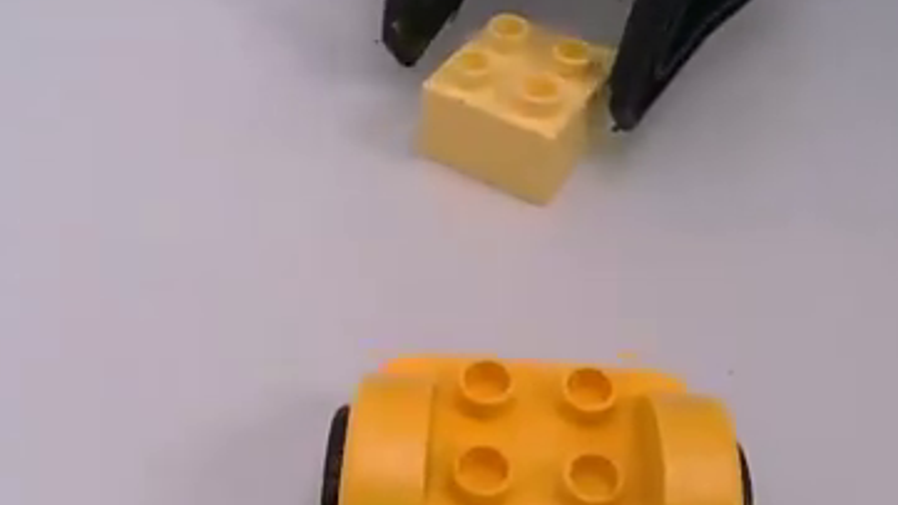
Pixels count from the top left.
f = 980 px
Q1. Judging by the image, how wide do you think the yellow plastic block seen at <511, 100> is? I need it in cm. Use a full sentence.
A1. For the yellow plastic block seen at <511, 100>, the width is 3.6 centimetres.

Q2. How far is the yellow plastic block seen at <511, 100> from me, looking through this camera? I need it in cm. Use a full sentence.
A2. Relative to the camera, the yellow plastic block seen at <511, 100> sits at a depth of 20.4 centimetres.

